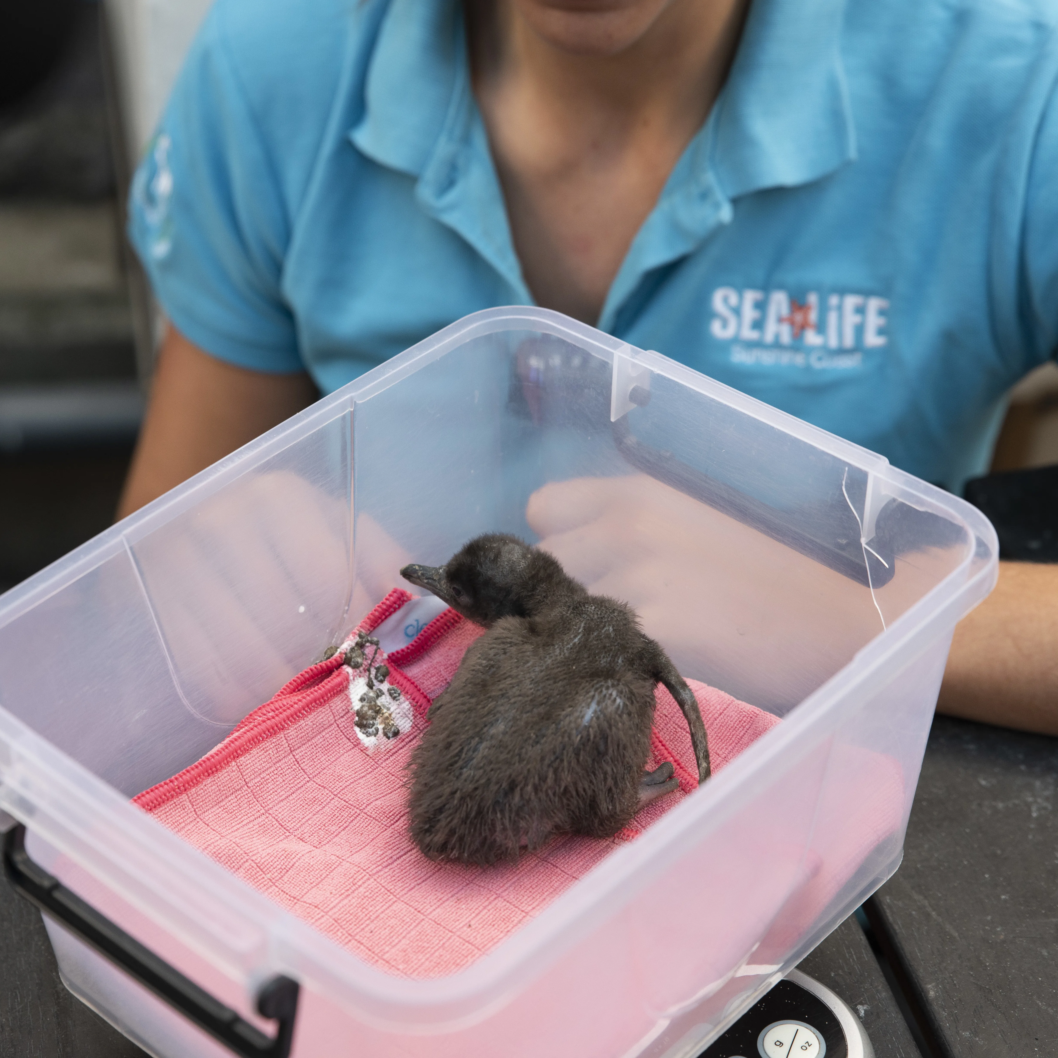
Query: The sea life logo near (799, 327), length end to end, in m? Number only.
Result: 0.082
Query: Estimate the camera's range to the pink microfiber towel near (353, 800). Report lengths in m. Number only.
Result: 0.833
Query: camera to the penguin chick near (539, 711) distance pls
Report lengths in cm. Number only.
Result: 80.4
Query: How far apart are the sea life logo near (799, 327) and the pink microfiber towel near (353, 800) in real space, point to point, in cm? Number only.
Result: 32.6
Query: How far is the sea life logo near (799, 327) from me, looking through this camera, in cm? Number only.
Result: 100.0
